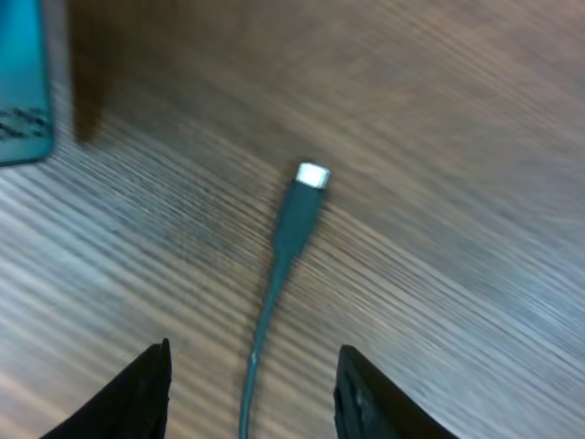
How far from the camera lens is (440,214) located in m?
0.13

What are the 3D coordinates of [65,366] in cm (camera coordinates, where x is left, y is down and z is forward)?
(9.8, 6.3, 16.0)

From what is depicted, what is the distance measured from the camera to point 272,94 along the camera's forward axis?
126 mm

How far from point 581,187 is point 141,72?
14.3cm

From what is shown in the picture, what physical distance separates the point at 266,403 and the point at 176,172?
0.10 meters

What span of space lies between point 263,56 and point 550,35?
8.2cm

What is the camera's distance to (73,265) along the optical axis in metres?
0.15

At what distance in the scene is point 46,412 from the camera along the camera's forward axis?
16.8 cm

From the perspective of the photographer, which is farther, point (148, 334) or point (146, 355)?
point (148, 334)

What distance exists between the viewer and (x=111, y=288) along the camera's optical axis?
0.487 ft

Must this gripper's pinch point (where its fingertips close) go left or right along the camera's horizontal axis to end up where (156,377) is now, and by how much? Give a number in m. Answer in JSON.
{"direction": "left", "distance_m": 0.018}

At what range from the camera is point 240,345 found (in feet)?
0.50

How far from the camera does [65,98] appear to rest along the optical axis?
0.13m

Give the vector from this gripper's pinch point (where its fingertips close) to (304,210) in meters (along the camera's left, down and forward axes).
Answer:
(-0.013, -0.038, 0.034)

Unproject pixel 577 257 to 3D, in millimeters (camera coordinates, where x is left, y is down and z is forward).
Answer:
(-90, 12, 135)

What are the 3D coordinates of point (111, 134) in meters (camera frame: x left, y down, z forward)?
(0.063, -0.030, 0.132)

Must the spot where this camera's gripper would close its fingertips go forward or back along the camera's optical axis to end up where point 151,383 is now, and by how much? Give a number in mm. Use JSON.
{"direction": "back", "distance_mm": 19}

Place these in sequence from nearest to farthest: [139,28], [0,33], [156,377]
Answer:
[156,377]
[0,33]
[139,28]

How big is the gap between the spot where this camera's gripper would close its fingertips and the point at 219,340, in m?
0.06

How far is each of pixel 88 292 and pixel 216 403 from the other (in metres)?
0.07

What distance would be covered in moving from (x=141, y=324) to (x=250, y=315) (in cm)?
4.4

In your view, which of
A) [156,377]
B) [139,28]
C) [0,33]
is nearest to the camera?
[156,377]

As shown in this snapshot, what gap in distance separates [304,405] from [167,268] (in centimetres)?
7.6

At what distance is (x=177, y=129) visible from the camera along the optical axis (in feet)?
0.43

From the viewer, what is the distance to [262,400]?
158 mm

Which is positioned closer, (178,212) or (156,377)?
(156,377)

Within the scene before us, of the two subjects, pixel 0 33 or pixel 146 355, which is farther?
pixel 0 33
